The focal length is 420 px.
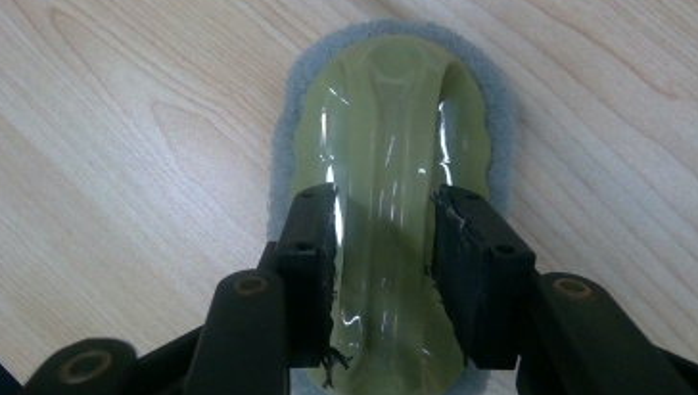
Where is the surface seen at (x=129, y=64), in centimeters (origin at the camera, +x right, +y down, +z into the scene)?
(-8.8, -5.4, 16.6)

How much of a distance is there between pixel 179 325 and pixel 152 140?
0.244 ft

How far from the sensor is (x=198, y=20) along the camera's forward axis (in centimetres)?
16.4

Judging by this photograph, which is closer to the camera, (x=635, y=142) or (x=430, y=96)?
(x=430, y=96)

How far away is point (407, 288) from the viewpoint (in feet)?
0.308

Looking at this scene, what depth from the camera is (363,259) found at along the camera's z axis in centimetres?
9.5

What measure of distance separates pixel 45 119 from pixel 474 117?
0.555 feet

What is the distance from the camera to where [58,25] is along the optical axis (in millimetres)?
169

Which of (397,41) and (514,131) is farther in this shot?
(514,131)

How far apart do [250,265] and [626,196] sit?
0.143 m

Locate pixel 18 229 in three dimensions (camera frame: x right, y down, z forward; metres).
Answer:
(-0.138, 0.013, 0.171)

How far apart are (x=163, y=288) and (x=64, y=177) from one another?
0.062 meters

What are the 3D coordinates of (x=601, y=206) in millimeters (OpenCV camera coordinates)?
(92, 3, 153)

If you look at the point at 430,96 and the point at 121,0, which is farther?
the point at 121,0

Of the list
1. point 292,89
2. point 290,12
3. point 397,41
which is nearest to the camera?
point 397,41

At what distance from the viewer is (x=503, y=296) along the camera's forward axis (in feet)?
0.241

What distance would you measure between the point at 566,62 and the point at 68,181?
0.200 meters

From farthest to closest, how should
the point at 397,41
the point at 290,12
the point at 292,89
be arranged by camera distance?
1. the point at 290,12
2. the point at 292,89
3. the point at 397,41

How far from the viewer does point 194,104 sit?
164 mm

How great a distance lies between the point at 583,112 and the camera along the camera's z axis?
15.3 cm

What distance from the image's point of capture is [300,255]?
0.246 feet

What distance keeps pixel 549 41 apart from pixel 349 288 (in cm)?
12.2

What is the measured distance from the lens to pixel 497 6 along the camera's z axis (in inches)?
6.10
